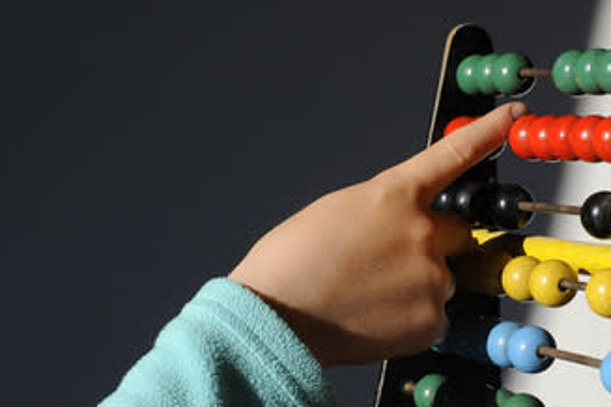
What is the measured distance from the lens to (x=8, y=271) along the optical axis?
1761 mm

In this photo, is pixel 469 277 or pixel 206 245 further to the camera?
pixel 206 245

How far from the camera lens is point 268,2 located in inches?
73.6

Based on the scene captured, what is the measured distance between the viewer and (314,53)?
1.89m

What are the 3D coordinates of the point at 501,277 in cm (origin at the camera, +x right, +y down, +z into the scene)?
(13, 5, 86)

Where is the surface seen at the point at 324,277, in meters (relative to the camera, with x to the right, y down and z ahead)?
(0.01, 0.04, 0.74)

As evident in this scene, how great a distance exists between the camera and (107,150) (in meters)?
1.80

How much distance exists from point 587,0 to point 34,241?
89cm

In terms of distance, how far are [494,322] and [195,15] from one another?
40.4 inches

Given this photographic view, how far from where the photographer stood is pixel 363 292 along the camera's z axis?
75 centimetres

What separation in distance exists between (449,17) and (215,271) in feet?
1.70

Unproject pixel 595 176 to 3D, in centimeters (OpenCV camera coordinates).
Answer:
(43, -4, 191)

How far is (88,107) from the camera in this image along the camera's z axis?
5.86 ft

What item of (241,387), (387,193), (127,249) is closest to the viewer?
(241,387)

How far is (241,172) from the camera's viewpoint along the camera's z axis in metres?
1.88

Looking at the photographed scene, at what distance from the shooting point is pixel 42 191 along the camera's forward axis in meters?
1.77

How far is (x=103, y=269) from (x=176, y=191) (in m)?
0.15

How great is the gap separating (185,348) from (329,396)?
3.3 inches

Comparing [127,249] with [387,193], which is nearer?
[387,193]

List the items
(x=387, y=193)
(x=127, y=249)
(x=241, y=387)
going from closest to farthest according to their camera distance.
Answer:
(x=241, y=387) < (x=387, y=193) < (x=127, y=249)

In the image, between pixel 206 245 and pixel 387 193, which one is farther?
pixel 206 245

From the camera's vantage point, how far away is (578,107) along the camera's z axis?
1.96 metres

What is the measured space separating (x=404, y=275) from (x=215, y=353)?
160mm
